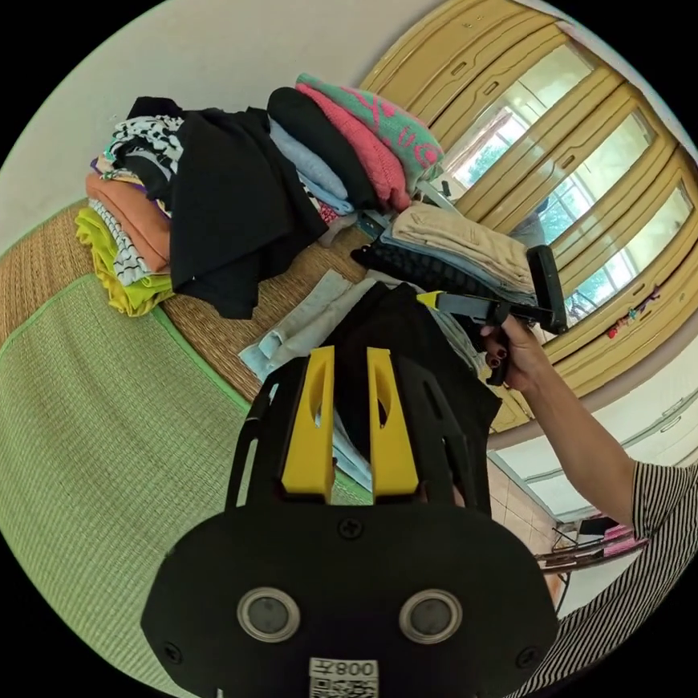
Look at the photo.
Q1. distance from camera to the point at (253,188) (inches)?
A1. I'd estimate 10.0 in.

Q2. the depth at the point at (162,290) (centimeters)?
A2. Looks like 28.1 cm.

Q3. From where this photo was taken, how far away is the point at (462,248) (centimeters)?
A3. That's 46.2 cm.

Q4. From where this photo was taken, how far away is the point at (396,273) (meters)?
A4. It's roughly 0.600 m from the lens.

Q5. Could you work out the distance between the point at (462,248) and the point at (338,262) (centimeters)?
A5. Straight line: 33.8 cm.

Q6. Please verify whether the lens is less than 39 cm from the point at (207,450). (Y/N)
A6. Y

